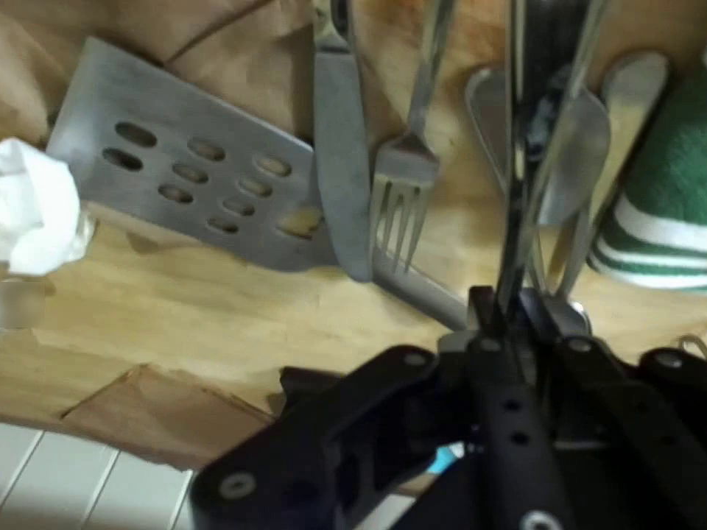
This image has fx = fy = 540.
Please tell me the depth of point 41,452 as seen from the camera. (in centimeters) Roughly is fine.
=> About 59 centimeters from the camera.
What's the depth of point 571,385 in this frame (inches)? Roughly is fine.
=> Approximately 4 inches.
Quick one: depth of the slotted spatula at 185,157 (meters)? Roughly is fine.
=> Estimated at 0.23 meters.
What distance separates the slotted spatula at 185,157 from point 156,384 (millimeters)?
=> About 250 millimeters apart.
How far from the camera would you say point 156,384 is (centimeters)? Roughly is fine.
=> Around 42 centimeters.
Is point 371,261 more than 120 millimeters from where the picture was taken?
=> Yes
